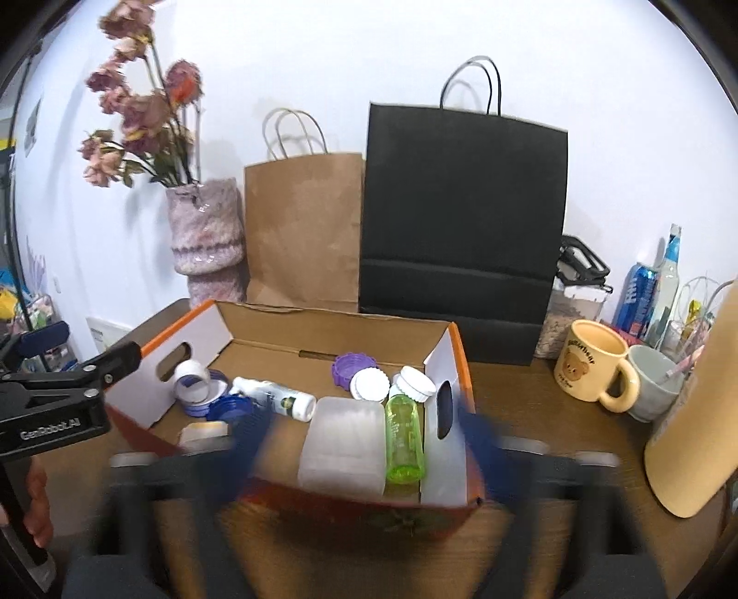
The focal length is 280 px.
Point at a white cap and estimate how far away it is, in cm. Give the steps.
Location: (370, 383)
Opposite edges: (350, 384), (389, 384)
Apparent span = 389 - 350 = 39 px
True span: about 4.0 cm
Distance = focal length * true span / apparent span = 280 * 4.0 / 39 = 28.7 cm
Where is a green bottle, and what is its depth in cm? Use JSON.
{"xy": [406, 462], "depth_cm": 19.3}
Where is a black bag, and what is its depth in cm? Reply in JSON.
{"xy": [465, 194], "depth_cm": 29.0}
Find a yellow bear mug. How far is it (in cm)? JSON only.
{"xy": [593, 354], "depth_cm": 25.2}
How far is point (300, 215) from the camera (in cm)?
38.0
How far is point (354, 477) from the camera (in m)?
0.17
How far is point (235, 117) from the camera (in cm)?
37.7
